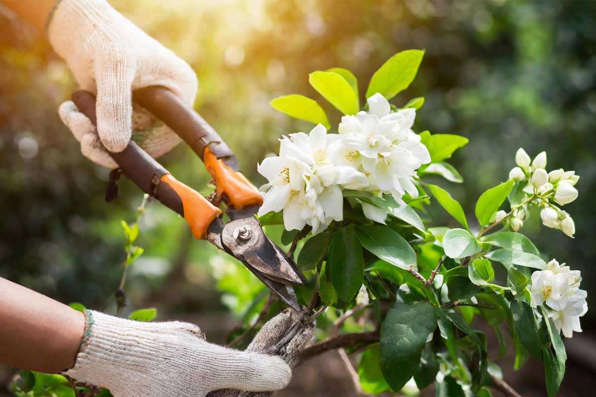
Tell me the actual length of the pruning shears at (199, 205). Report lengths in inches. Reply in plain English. Lengthwise, the pruning shears at (199, 205) comes in at around 8.9 inches.
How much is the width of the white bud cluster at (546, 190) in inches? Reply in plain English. The white bud cluster at (546, 190) measures 2.1 inches across.
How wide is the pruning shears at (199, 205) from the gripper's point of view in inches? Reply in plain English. The pruning shears at (199, 205) measures 2.3 inches across.
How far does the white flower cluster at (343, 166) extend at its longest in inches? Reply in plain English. The actual length of the white flower cluster at (343, 166) is close to 4.3 inches.
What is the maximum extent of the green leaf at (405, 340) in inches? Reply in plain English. Tip to tip, the green leaf at (405, 340) measures about 2.3 inches.
